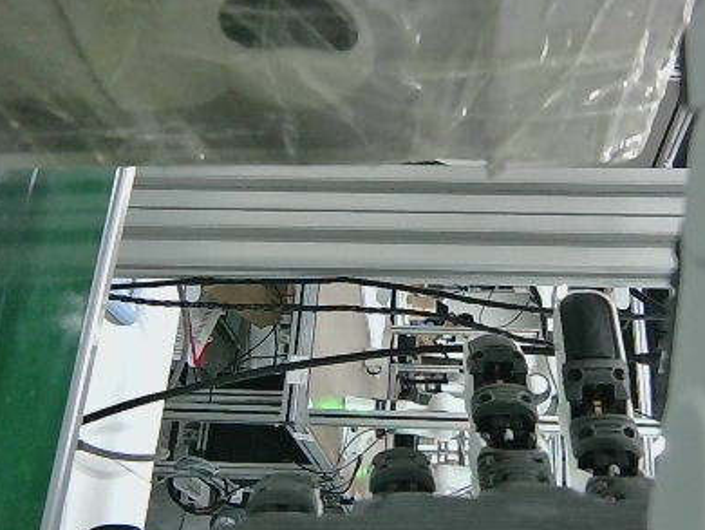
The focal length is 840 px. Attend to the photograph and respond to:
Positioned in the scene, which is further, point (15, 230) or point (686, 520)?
point (15, 230)

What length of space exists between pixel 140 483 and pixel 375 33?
1033 mm

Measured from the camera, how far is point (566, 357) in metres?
0.23

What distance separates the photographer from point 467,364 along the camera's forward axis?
231 millimetres

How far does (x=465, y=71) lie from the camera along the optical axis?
0.16 m

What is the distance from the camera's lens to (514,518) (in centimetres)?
9.5

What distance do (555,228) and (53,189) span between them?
0.27m

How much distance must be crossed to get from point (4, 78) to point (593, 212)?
0.33 m

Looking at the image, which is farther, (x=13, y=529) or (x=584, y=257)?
(x=584, y=257)

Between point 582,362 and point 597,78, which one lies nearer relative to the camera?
point 597,78

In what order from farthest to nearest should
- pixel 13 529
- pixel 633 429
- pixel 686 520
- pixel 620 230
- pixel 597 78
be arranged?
pixel 620 230
pixel 13 529
pixel 633 429
pixel 597 78
pixel 686 520

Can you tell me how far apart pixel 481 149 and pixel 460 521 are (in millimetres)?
105

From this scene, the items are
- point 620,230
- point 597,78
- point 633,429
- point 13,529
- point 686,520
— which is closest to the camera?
point 686,520

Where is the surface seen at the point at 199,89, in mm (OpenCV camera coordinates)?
(-31, -35, 173)

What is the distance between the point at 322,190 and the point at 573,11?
0.33m

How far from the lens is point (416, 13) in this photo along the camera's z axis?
0.14 metres

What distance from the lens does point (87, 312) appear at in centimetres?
29.3

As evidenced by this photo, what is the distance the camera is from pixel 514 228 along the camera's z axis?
17.55 inches

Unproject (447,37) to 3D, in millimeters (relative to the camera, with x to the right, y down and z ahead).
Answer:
(17, -41, 149)

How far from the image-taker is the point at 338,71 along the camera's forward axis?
16.2cm

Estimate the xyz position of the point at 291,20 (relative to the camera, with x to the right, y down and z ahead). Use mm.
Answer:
(-11, -43, 149)

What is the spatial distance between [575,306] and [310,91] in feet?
0.35

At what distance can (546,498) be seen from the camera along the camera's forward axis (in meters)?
0.10
